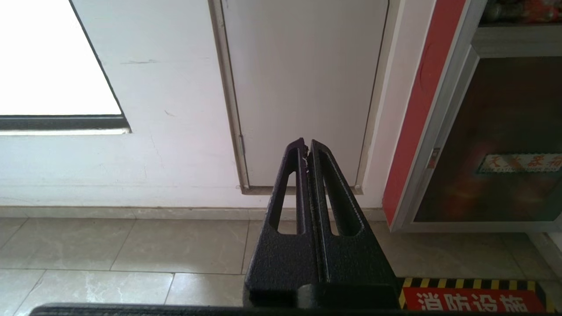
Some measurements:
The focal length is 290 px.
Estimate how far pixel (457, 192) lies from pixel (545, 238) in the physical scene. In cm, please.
Approx. 57.0 centimetres
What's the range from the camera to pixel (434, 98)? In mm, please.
Approx. 810 millimetres
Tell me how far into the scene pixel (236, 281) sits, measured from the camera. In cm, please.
Approx. 119.5 centimetres
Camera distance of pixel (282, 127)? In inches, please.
Approx. 44.3 inches
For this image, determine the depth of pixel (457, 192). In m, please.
Approx. 1.032 metres
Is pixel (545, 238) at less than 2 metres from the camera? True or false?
True
